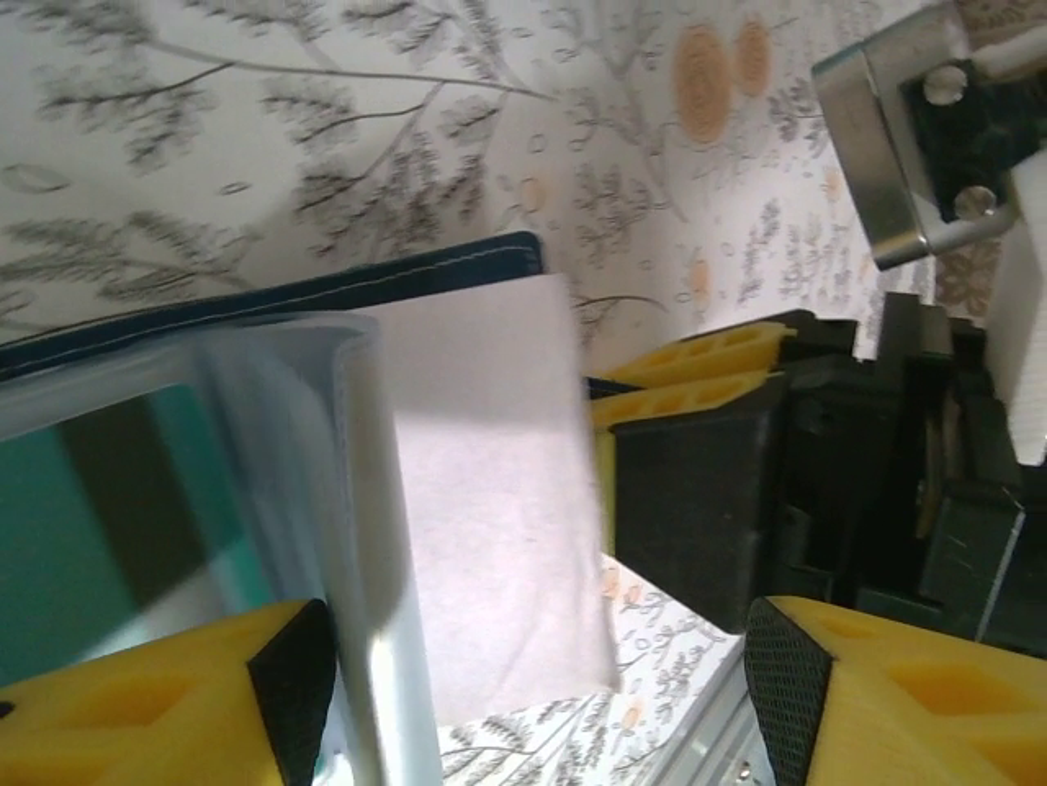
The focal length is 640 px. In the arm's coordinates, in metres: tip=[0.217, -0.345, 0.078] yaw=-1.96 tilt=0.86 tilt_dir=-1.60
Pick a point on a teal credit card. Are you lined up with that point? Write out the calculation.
Teal credit card: at (125, 544)
Where the gripper would land if it went straight down: (406, 563)
Error right in the image ≈ -0.037 m
Error up in the image ≈ 0.008 m
Image right, in the arm's axes = (cos(yaw), sin(yaw)) = (cos(-1.96), sin(-1.96)) = (-0.379, -0.925)
Image up, in the arm's axes = (-sin(yaw), cos(yaw)) = (0.925, -0.379)
Move = error right · image right + error up · image up = -0.037 · (-0.379, -0.925) + 0.008 · (0.925, -0.379) = (0.021, 0.031) m
Target = tip + move = (0.217, -0.345) + (0.021, 0.031) = (0.238, -0.314) m
Distance to move = √(0.021² + 0.031²) = 0.037 m
Lined up (within 0.02 m)? 0.037 ≥ 0.02, so no
